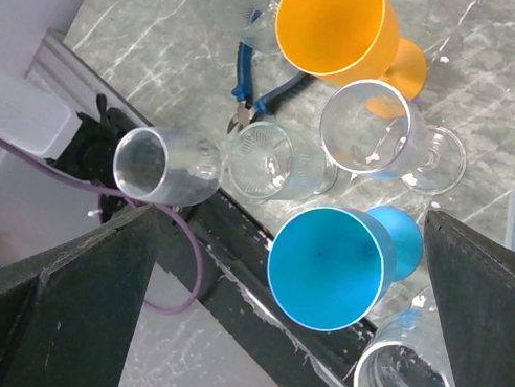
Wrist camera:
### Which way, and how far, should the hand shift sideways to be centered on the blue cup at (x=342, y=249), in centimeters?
3.7 cm to the right.

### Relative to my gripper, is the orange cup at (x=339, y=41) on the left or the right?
Right.

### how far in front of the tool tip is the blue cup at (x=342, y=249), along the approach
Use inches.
Around 4.4 in.

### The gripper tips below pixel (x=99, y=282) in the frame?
No.

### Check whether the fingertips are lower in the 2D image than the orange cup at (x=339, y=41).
Yes.

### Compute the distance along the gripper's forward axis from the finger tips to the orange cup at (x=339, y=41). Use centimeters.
Around 24.8 cm.

